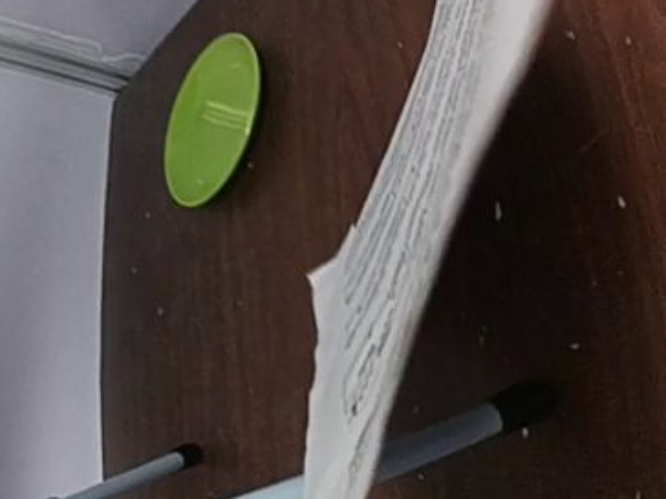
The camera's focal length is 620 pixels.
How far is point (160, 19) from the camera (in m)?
0.73
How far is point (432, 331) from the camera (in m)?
0.31
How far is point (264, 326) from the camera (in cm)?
42.5
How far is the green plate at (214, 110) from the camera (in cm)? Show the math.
Physical span ≈ 15.1 cm
Opposite edges: (183, 205), (240, 35)
Span in the image = √((240 − 183)² + (205 − 35)²) = 179 px
Depth = focal length × physical span ÷ span in the image = 620 × 15.1 ÷ 179 = 52.3 cm
